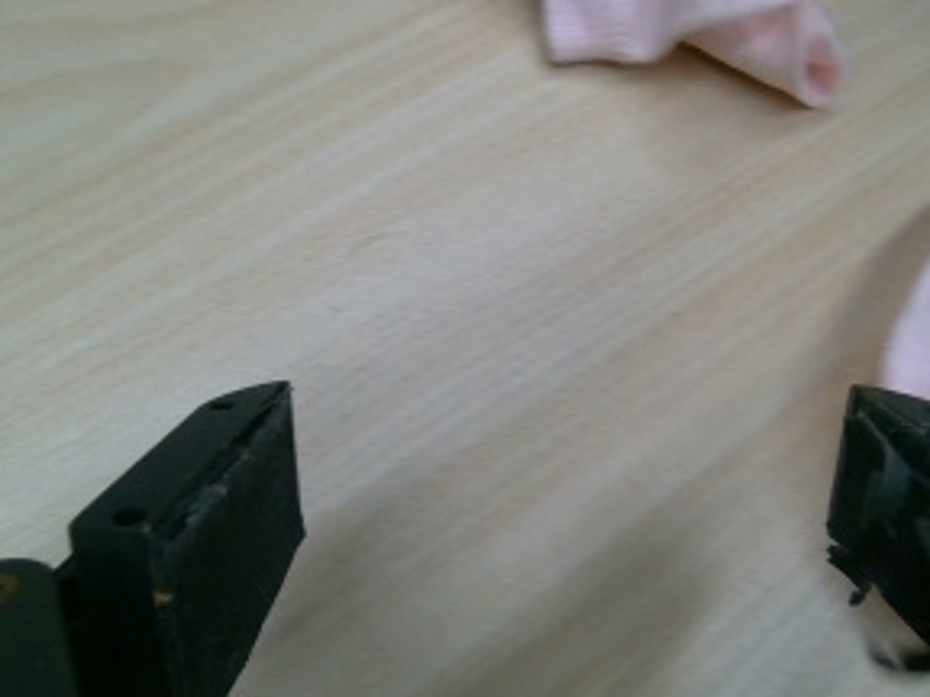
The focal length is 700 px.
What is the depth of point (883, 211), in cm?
15.8
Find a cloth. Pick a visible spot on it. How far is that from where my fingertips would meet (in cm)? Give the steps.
Where the fingertips would meet: at (563, 434), depth ≈ 11.4 cm
Cloth: at (773, 37), depth ≈ 15.2 cm
Ahead = object depth − fingertip depth = 15.2 − 11.4 = 3.8 cm
Right of the fingertips ≈ 4.9 cm
Down from the fingertips ≈ -8.4 cm
Straight-line distance = √(ahead² + right² + down²) = √(3.8² + 4.9² + (-8.4)²) = 10.4 cm
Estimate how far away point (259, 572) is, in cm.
7.9
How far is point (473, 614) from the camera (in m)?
0.114
